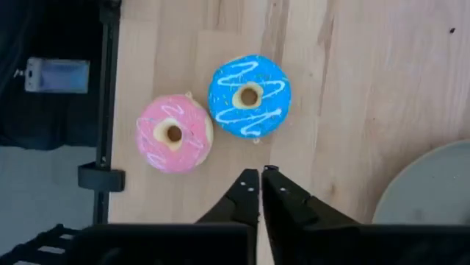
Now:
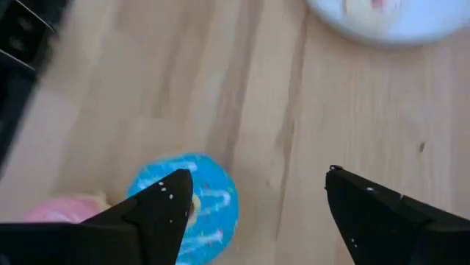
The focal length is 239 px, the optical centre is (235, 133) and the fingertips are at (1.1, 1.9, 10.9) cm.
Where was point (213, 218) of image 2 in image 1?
[273, 99]
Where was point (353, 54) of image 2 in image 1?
out of view
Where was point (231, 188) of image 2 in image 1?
[285, 77]
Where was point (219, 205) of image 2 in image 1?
[277, 90]
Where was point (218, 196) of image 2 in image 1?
[276, 83]
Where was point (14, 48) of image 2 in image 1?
out of view
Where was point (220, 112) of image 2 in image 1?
[269, 18]
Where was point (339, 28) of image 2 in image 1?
out of view
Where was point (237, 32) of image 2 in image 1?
out of view
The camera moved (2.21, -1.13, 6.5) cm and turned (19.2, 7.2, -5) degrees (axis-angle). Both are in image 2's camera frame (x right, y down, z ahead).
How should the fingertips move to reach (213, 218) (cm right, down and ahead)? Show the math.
Same point in image 1: (273, 99)
Lens distortion: small
Without the rotation = (273, 99) rotated by (-19.2, -7.2, 5) degrees = (242, 182)
Disparity in y = 182 - 218 = -36 px
Pixels from centre = 182 - 133 = 49 px
Depth = (focal length * move down - pixels from centre * move ahead) / disparity = (239 * (-1.13) - 49 * 6.5) / (-36) = (-270.07 - 318.5) / (-36) = -588.57 / (-36) = 16.3 cm
Right of the camera = (x - centre x) * depth / focal length = (213 - 235) * 16.3 / 239 = -1.5 cm
Down from the camera = (y - centre y) * depth / focal length = (218 - 133) * 16.3 / 239 = 5.8 cm
From the fingertips = (right, down, depth) - fingertips = (-1.5, 5.8, 16.3) - (1.1, 1.9, 10.9) = (-2.6, 3.9, 5.4) cm
Is that point where the fingertips would close? no
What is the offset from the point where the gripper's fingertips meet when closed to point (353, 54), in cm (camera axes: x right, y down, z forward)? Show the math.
Same point in image 1: out of view, so can't triangulate
Estimated depth ~ 22.5 cm
Right of the camera = (x - centre x) * depth / focal length = (353 - 235) * 22.5 / 239 = 11.1 cm
Down from the camera = (y - centre y) * depth / focal length = (54 - 133) * 22.5 / 239 = -7.4 cm
From the fingertips = (right, down, depth) - fingertips = (11.1, -7.4, 22.5) - (1.1, 1.9, 10.9) = (10.0, -9.3, 11.6) cm
Is that point where the fingertips would close? no
